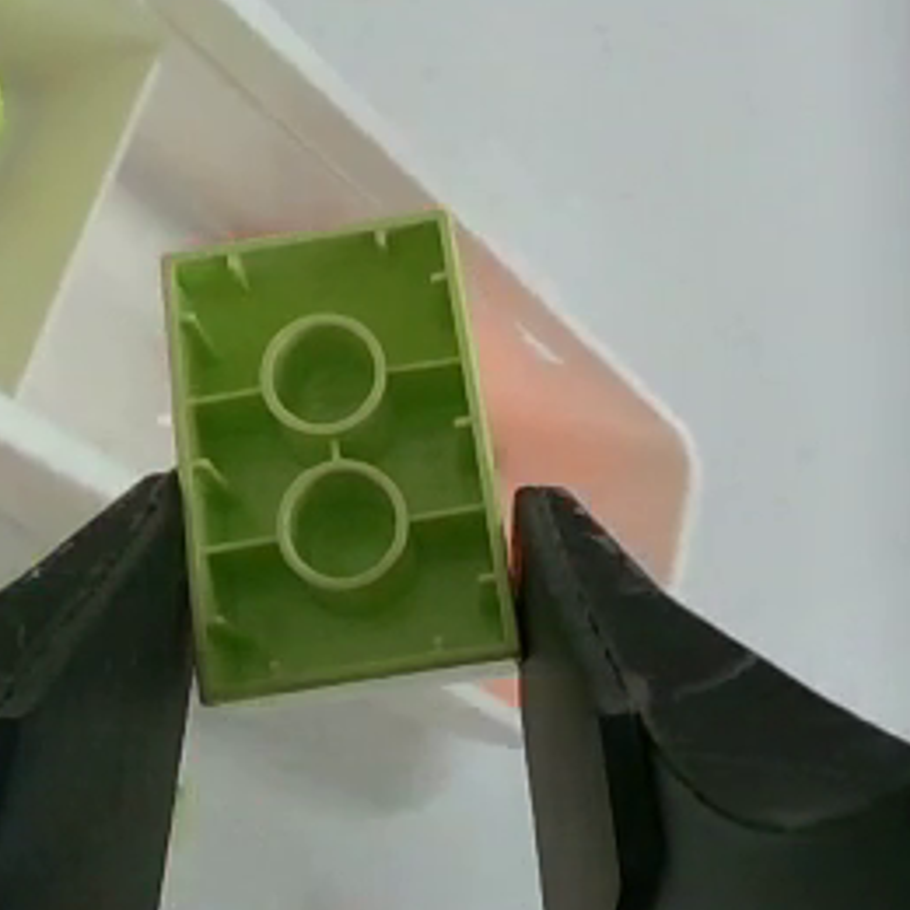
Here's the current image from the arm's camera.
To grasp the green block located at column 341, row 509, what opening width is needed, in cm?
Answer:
3 cm
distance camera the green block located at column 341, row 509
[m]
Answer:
0.14 m
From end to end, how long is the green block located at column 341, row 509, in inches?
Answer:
2 in
